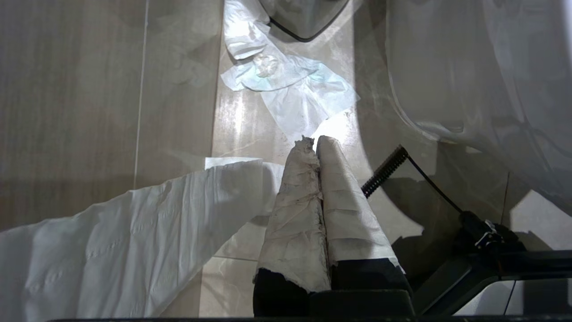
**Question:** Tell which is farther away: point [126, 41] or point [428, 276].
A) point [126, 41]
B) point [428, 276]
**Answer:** B)

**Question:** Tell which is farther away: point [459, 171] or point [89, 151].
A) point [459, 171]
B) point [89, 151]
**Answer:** A)

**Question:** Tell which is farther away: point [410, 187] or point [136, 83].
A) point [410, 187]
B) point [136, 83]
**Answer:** A)

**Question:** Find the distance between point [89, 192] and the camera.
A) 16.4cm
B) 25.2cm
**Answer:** B)

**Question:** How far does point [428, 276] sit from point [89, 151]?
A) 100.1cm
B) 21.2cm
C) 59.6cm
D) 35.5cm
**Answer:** C)

